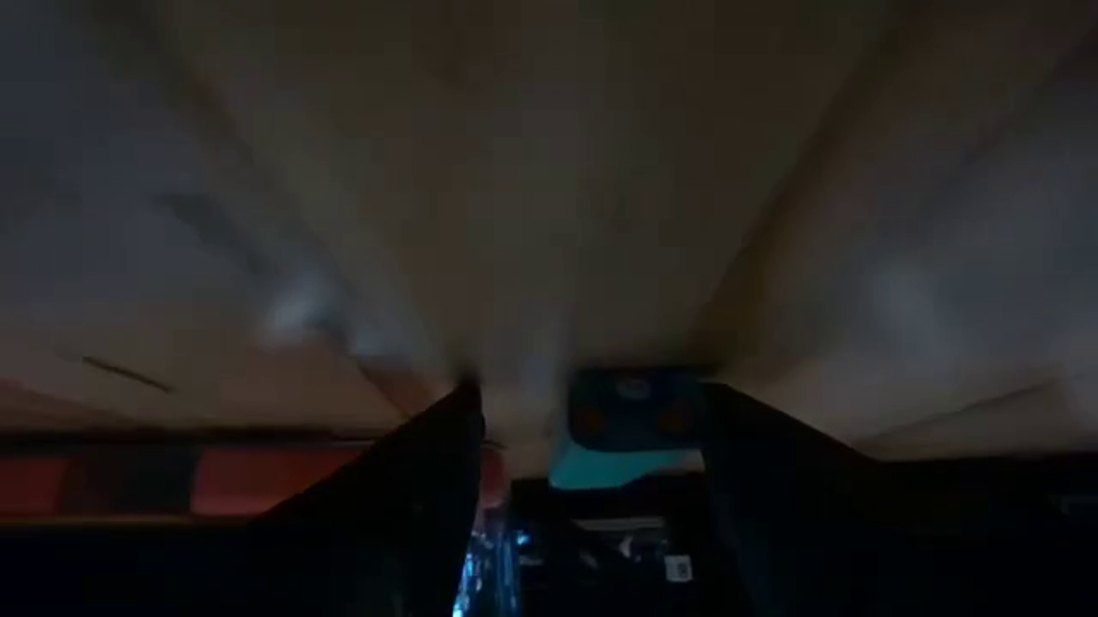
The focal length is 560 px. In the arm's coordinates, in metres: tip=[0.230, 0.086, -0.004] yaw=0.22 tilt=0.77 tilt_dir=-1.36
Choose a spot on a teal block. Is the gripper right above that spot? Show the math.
Teal block: at (633, 420)
Going straight down, the gripper lands at: (604, 410)
Error right in the picture ~ 0.004 m
Error up in the picture ~ 0.013 m
Picture right, in the arm's axes = (cos(yaw), sin(yaw)) = (cos(0.22), sin(0.22)) = (0.976, 0.218)
Picture up, in the arm's axes = (-sin(yaw), cos(yaw)) = (-0.218, 0.976)
Move = error right * picture right + error up * picture up = 0.004 * (0.976, 0.218) + 0.013 * (-0.218, 0.976) = (0.001, 0.014) m
New position = tip + move = (0.230, 0.086) + (0.001, 0.014) = (0.231, 0.100) m
Length of the move = sqrt(0.001**2 + 0.014**2) = 0.014 m
Lined up (within 0.02 m)? 0.014 < 0.02, so yes
